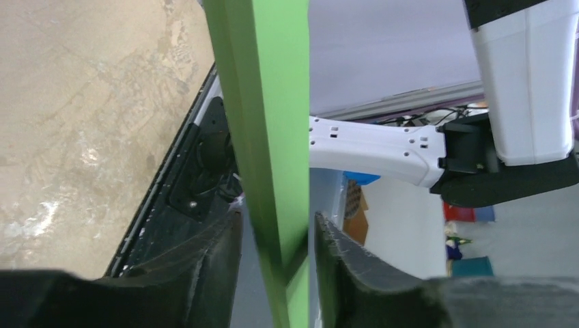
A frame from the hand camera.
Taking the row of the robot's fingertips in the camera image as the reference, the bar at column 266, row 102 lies above it.
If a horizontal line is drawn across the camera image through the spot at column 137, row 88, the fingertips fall below it.
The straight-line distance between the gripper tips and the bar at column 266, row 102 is 80 mm.
